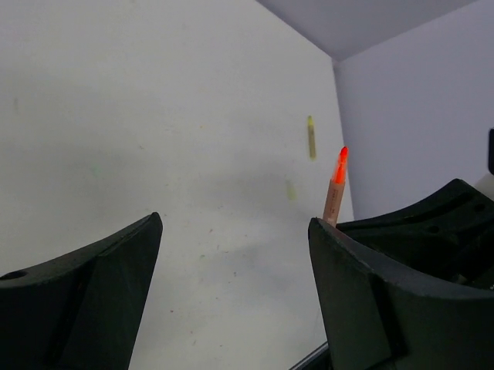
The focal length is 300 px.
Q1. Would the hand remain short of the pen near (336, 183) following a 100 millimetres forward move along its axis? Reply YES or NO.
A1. NO.

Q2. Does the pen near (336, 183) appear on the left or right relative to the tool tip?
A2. Pretty sure it's right.

